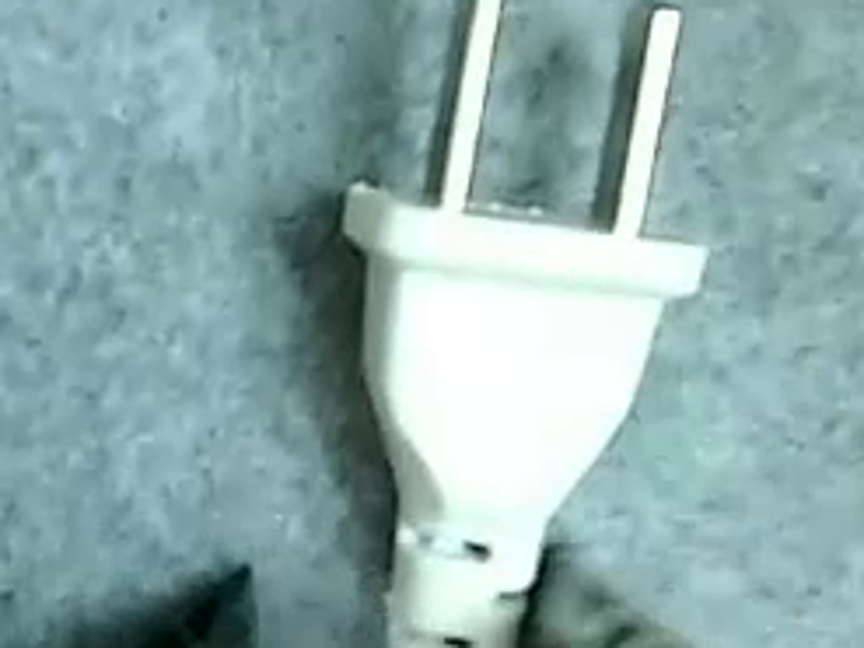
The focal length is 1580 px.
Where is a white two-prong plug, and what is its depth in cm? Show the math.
Pixel: (505, 316)
Endpoints: (366, 363), (652, 338)
Apparent size = √((652 − 366)² + (363 − 338)²) = 287 px
True size ≈ 1.9 cm
Depth = focal length × true size ÷ apparent size = 1580 × 1.9 ÷ 287 = 10.5 cm
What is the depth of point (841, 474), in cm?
12.1
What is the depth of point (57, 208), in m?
0.11
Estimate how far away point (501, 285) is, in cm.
10.1
